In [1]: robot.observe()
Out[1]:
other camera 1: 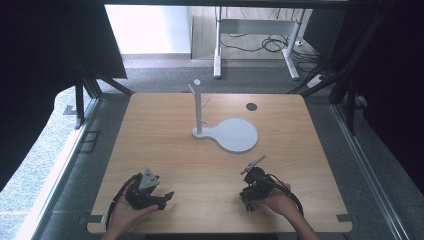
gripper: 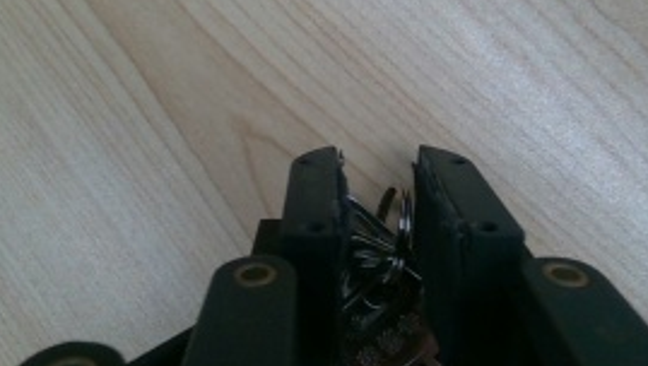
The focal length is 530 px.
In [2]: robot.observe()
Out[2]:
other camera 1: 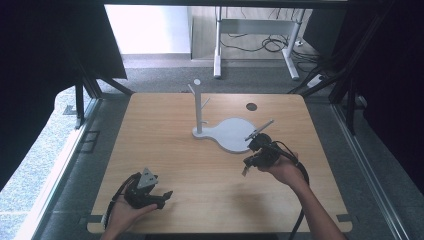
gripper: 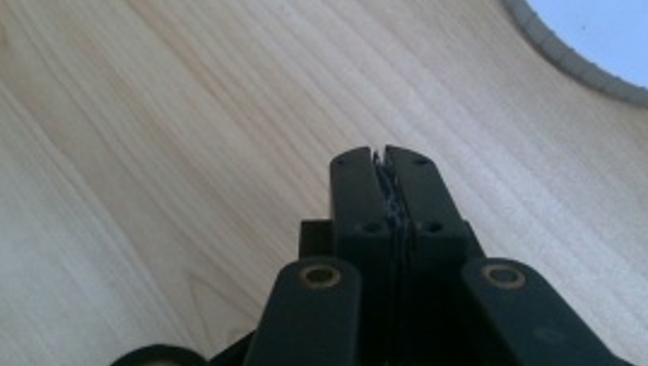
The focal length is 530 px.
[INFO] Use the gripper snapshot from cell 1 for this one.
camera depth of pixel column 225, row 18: 0.125m
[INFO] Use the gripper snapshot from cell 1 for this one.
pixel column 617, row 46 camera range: 0.108m
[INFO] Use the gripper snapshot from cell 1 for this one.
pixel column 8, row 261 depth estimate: 0.134m
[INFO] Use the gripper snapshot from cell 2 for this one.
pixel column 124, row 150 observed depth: 0.231m
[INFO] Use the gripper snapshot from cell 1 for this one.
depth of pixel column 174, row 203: 0.126m
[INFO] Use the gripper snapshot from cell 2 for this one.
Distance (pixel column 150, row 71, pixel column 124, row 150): 0.037m
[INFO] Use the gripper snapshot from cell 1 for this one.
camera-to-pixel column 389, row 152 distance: 0.117m
